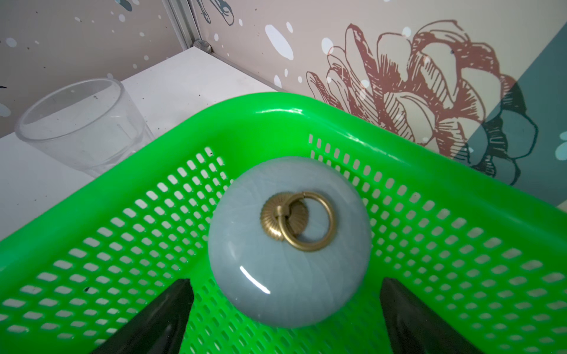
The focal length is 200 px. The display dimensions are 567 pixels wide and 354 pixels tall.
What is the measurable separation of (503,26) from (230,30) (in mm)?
370

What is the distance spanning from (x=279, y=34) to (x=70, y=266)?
0.321 metres

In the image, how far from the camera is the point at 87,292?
115 mm

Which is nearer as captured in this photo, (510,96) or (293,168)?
(293,168)

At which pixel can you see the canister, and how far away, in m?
(288, 241), 0.077 m

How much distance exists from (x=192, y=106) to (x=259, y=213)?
10.82 inches

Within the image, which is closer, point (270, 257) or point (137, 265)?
point (270, 257)

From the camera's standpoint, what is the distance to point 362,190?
0.132m

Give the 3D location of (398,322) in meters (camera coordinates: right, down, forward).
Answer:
(0.045, 0.054, 0.078)

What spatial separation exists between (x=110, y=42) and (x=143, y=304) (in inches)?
17.68

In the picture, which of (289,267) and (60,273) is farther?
(60,273)

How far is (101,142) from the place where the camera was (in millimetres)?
161

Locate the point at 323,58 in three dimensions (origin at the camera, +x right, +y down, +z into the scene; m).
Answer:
(0.053, -0.145, 0.264)

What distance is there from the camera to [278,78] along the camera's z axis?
337 mm

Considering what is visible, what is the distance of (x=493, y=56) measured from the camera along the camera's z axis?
16.3 centimetres

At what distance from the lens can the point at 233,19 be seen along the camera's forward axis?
0.344 metres

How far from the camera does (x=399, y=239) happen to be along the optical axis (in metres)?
0.130

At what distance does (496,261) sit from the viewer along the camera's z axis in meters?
0.098
